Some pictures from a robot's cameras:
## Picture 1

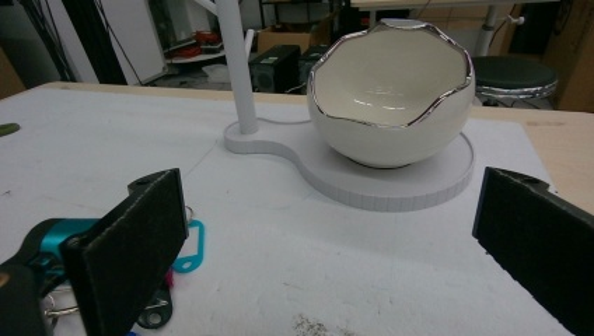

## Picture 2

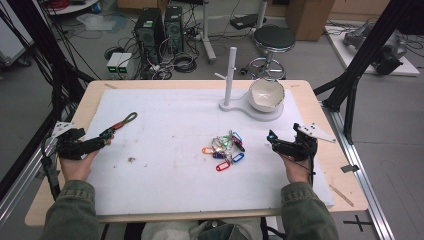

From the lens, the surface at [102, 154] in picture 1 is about 350 millimeters away.
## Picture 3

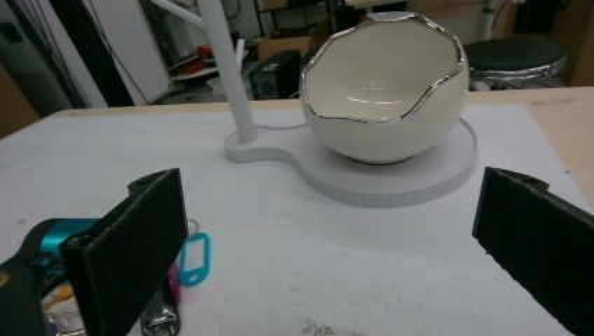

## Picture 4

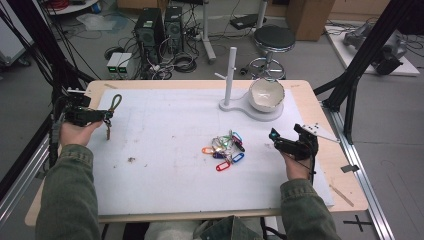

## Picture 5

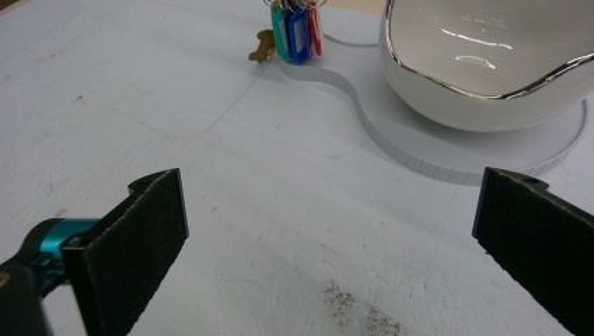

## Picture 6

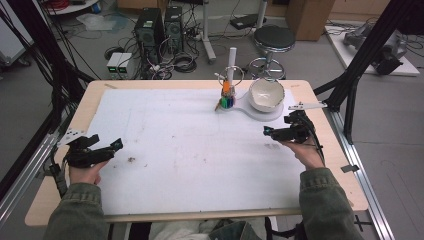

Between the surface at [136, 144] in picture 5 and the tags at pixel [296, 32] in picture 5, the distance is 172 millimeters.
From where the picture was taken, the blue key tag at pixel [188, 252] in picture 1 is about 221 millimeters away.
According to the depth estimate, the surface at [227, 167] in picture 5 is 246 millimeters from the camera.
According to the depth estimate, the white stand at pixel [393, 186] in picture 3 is 237 millimeters from the camera.
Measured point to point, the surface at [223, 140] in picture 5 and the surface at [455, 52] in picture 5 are 198 millimeters apart.
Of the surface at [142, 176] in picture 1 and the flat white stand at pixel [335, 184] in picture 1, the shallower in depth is the flat white stand at pixel [335, 184] in picture 1.
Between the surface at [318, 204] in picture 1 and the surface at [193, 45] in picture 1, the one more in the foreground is the surface at [318, 204] in picture 1.
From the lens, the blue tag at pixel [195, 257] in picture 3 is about 229 millimeters away.
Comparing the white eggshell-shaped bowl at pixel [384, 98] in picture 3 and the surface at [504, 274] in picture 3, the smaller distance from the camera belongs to the surface at [504, 274] in picture 3.
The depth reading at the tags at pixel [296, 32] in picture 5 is 256 millimeters.
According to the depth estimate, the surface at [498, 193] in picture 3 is 84 millimeters from the camera.
